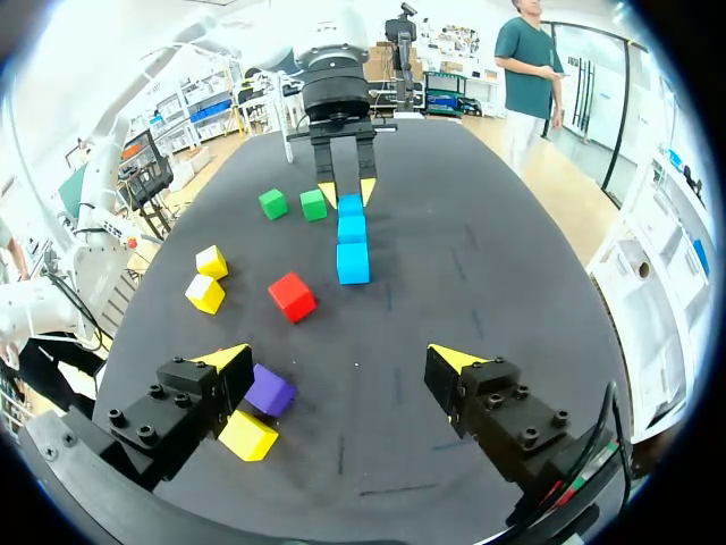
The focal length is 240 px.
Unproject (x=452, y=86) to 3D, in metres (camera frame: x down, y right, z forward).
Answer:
(-2.958, 1.724, 2.891)

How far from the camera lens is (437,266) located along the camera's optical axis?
249mm

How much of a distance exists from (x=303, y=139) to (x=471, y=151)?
388 mm

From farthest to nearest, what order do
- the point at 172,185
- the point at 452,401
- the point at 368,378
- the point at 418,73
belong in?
1. the point at 418,73
2. the point at 172,185
3. the point at 368,378
4. the point at 452,401

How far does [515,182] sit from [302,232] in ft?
1.296

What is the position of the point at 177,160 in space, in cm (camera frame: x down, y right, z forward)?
(-158.1, -258.7, 270.4)

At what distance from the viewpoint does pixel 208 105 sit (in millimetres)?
3100

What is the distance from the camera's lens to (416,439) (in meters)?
0.140

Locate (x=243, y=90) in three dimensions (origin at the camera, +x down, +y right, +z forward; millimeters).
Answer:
(-1783, -1070, 1794)

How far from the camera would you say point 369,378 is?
0.180 m

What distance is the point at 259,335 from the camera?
0.217 metres

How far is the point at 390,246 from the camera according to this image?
275 millimetres

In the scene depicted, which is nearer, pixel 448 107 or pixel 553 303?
pixel 553 303

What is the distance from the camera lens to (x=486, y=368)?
6.6 centimetres

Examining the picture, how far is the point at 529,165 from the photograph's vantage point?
1.915 meters

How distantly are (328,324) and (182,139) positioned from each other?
514.9 cm

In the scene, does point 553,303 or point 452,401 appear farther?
point 553,303

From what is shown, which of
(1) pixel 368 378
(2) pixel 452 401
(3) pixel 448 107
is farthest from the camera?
(3) pixel 448 107

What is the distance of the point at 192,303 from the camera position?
0.822 ft

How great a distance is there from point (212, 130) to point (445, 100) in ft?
13.587

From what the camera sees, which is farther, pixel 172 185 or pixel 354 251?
pixel 172 185

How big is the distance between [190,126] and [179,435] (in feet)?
15.997

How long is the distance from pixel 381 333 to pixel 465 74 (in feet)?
15.146
